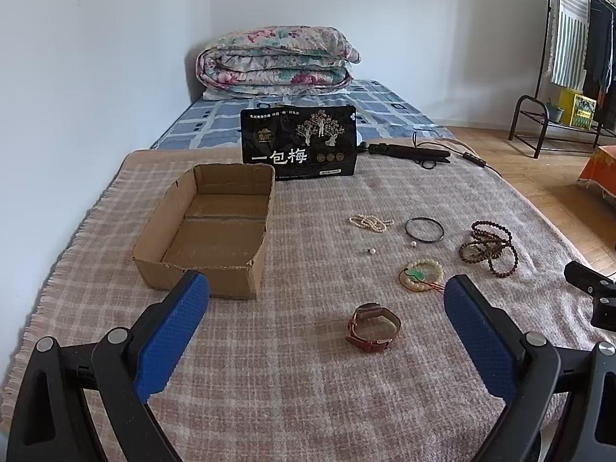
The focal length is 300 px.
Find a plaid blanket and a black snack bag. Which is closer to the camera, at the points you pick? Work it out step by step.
Plaid blanket: at (269, 389), depth ≈ 25.2 cm
Black snack bag: at (302, 141), depth ≈ 59.3 cm
Comparison: 25.2 < 59.3
Answer: plaid blanket
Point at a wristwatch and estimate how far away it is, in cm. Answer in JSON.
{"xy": [370, 309], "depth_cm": 32.5}
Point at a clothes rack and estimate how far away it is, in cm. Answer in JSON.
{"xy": [546, 124], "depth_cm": 151.4}
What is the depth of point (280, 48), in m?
1.171
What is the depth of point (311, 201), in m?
0.548
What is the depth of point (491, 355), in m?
0.068
